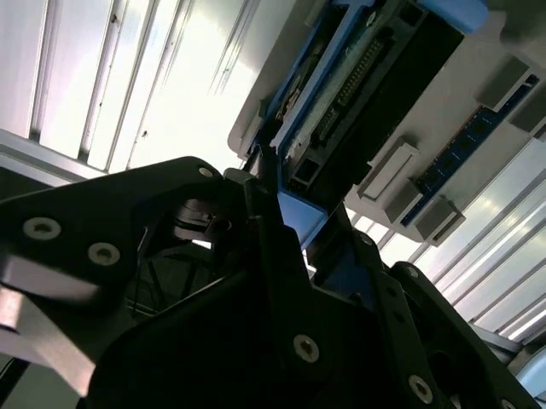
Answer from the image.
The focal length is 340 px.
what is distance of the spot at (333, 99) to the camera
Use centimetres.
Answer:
10.8
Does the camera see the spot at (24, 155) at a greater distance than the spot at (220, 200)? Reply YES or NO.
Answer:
YES
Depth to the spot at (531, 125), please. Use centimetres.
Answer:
24.0
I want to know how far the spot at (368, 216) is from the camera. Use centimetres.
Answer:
30.4
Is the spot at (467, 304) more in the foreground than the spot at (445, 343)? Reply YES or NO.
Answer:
NO
